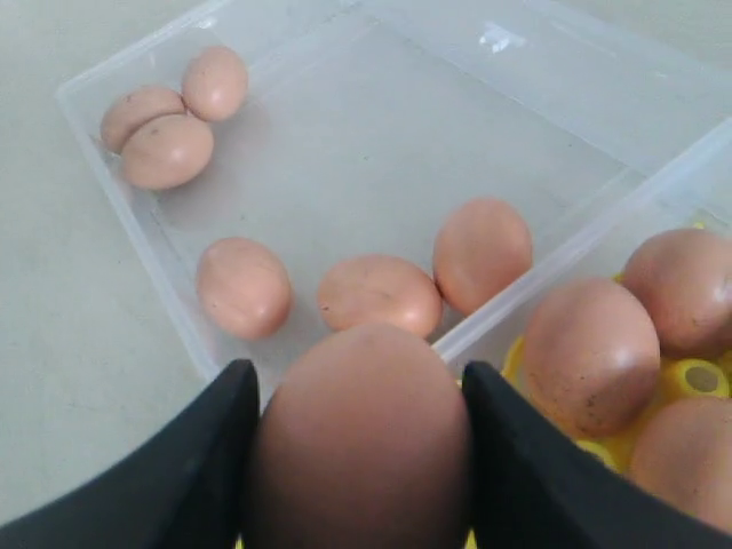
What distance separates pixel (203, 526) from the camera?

Around 0.082 m.

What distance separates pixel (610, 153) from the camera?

Around 0.310 m.

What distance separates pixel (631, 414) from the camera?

Around 0.178 m.

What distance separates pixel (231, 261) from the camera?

Around 0.265 m.

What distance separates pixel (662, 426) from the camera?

Around 0.160 m.

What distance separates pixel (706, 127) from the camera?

Around 0.249 m.

